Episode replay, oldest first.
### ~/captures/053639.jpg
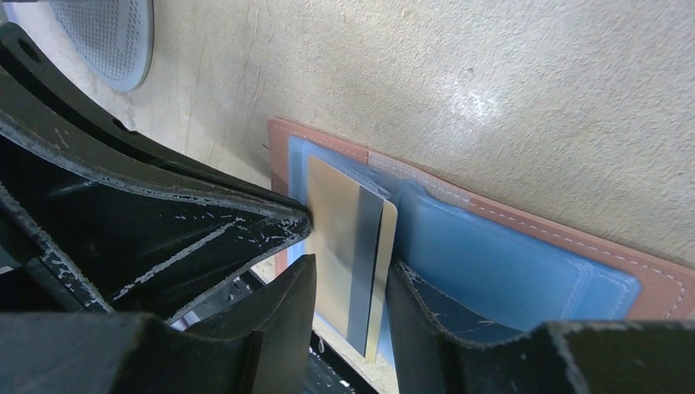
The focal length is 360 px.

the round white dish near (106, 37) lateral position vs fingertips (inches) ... left 6.6
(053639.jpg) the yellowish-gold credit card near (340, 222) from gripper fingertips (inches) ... 0.7
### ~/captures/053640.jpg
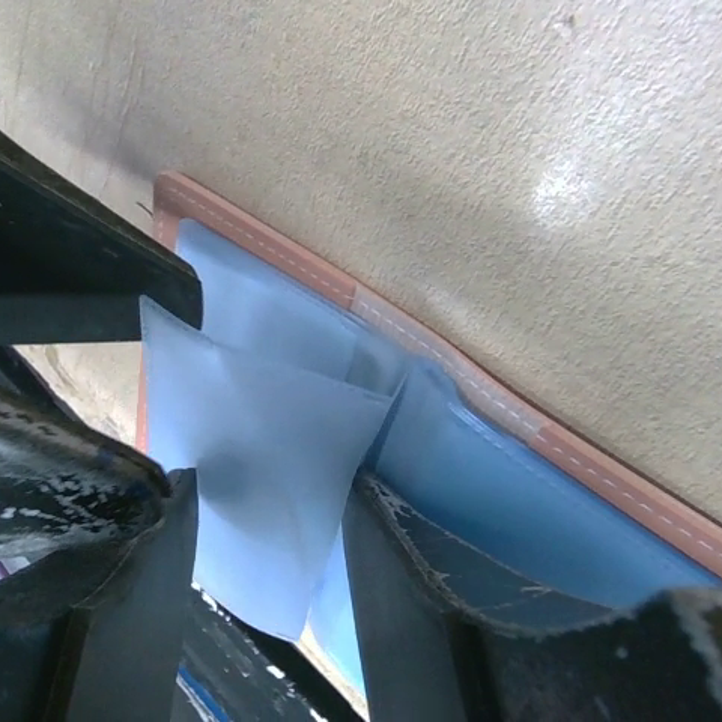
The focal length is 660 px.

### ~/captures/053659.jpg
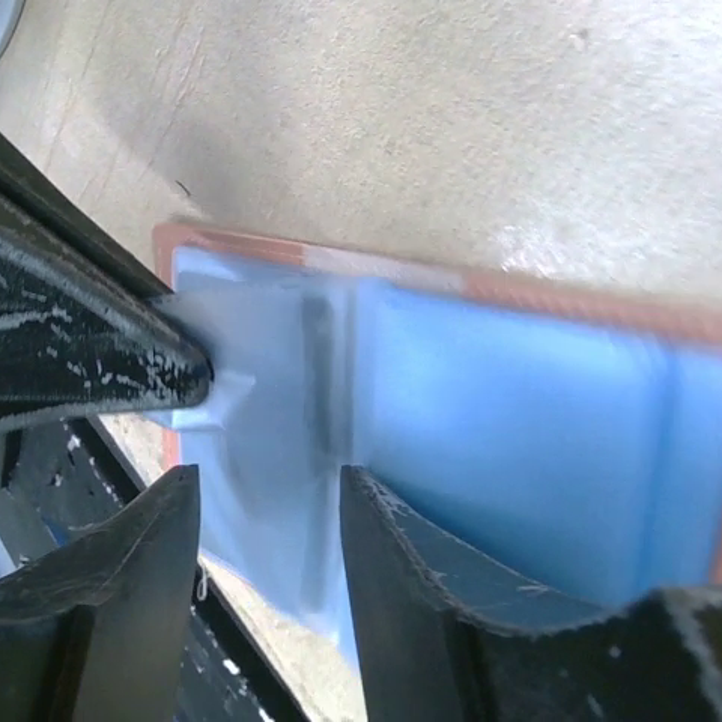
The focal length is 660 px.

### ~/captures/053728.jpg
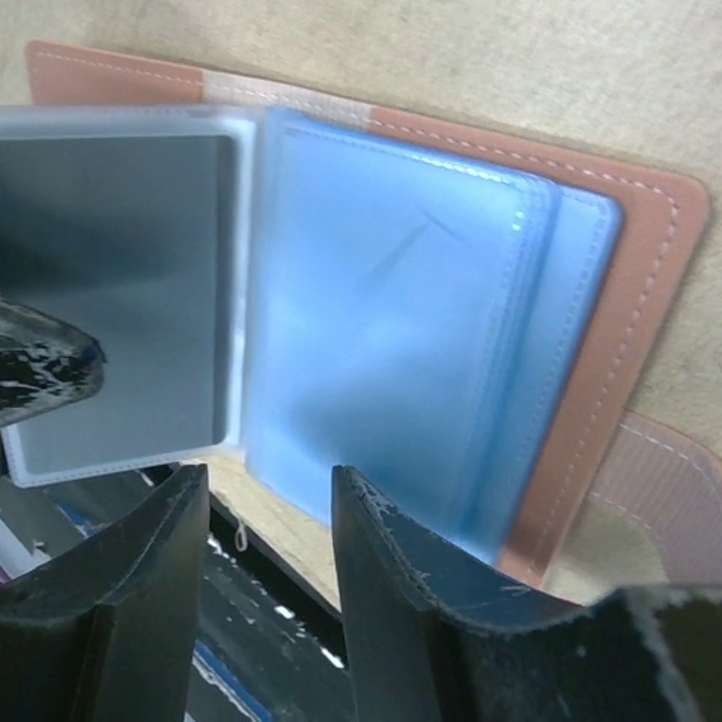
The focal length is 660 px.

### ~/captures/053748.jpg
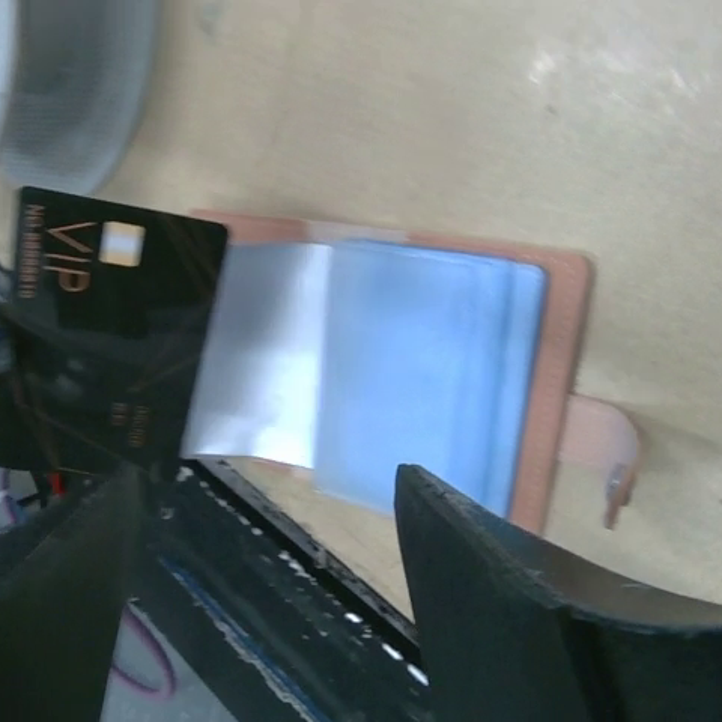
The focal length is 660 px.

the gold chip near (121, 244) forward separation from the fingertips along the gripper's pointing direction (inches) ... 2.4
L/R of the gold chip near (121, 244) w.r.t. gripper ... left
